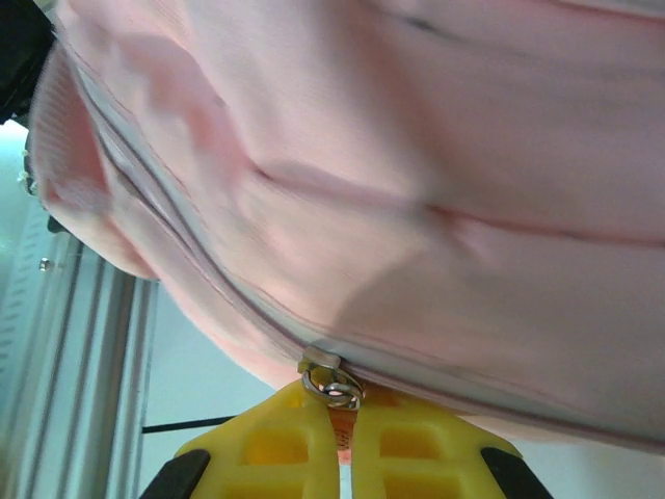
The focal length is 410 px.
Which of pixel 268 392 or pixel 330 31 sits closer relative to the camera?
pixel 330 31

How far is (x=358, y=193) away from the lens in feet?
0.241

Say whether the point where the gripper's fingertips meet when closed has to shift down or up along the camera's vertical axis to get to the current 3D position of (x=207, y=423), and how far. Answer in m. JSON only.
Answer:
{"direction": "down", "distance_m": 0.062}

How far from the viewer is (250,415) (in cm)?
7.5

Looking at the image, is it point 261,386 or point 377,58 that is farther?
point 261,386

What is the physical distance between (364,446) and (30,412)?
12.88 inches

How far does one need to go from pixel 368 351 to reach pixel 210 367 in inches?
7.28

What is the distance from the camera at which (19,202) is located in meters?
0.406

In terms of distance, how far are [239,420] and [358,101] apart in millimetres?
60

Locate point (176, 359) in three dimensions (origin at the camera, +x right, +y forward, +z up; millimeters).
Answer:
(-98, 257, -66)

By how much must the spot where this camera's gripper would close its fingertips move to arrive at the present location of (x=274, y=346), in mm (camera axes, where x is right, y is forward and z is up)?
(-15, 3, 13)

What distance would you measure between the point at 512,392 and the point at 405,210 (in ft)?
0.148

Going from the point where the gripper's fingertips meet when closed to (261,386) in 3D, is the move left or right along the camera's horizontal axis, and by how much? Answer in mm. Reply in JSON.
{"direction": "left", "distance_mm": 41}

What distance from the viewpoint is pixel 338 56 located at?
6.9 cm

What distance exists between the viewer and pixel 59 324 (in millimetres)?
311

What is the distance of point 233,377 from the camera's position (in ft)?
0.771

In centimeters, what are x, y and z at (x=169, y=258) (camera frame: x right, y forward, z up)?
(-4.3, 10.9, -0.1)

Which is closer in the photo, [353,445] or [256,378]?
[353,445]

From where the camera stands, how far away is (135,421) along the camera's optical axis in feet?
0.819

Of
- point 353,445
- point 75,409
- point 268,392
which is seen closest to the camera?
point 353,445

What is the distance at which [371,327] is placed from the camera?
8.4 cm

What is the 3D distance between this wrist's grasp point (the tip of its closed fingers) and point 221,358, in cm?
16.7

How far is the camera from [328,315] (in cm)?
8.6

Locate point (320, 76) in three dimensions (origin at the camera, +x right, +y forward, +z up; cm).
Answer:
(-0.2, 7.0, 3.1)

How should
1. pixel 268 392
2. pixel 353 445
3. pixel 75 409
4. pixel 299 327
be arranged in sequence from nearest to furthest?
1. pixel 353 445
2. pixel 299 327
3. pixel 268 392
4. pixel 75 409

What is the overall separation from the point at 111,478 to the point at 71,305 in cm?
13.8
